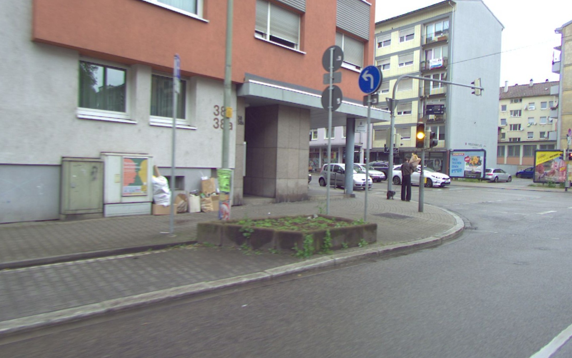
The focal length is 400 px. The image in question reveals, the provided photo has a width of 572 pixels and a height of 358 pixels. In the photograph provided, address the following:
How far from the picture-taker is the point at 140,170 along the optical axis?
9459 millimetres

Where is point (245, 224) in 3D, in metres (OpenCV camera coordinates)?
(-0.69, 0.74, 6.82)

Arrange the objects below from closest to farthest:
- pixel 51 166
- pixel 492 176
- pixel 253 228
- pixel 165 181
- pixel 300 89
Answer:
pixel 253 228
pixel 51 166
pixel 165 181
pixel 300 89
pixel 492 176

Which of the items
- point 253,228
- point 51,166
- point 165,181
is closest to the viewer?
point 253,228

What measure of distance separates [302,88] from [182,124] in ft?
15.0

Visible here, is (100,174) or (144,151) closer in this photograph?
(100,174)

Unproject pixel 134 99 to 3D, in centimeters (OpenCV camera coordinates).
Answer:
(-370, -188, 962)

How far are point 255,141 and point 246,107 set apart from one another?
4.36ft

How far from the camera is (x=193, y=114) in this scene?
10878 millimetres

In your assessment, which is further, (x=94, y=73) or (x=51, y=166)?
(x=94, y=73)

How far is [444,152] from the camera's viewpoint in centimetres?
4254

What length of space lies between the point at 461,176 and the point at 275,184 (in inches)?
1296

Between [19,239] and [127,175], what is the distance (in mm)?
3069

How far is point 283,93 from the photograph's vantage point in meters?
12.3

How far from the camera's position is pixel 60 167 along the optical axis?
8565 millimetres

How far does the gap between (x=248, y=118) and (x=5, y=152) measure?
7842mm

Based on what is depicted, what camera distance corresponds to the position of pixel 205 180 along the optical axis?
10845 millimetres

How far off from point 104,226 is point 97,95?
3.50m

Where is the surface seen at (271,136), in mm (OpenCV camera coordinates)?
(-507, -1380, 13413)

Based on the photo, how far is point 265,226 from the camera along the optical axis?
6710 mm

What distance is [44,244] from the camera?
19.7 feet

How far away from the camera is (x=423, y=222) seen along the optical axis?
10.6 meters

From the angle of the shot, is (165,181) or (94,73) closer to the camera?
(94,73)
